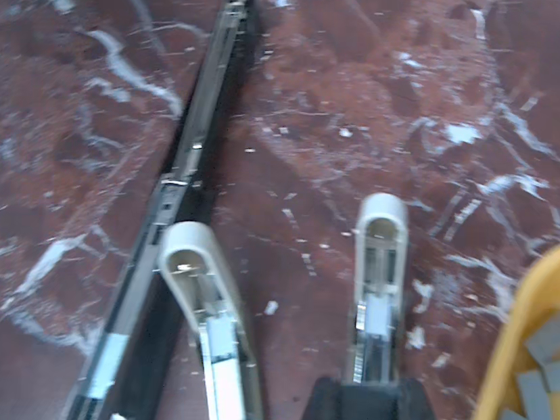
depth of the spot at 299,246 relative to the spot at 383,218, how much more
7.3 centimetres
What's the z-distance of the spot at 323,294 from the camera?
27.4 centimetres
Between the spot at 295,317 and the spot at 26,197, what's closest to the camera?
the spot at 295,317
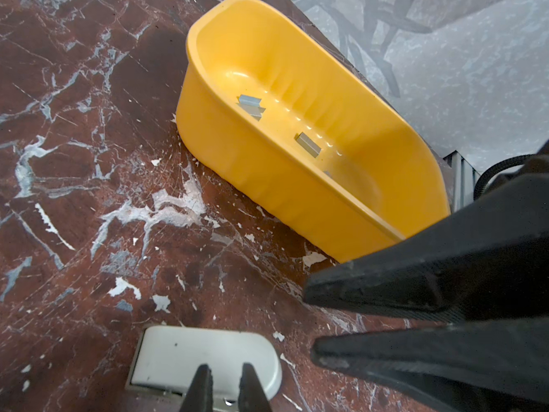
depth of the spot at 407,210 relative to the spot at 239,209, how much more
8.9 centimetres
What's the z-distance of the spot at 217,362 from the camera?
10.3 centimetres
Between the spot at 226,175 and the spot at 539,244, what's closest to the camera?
the spot at 539,244
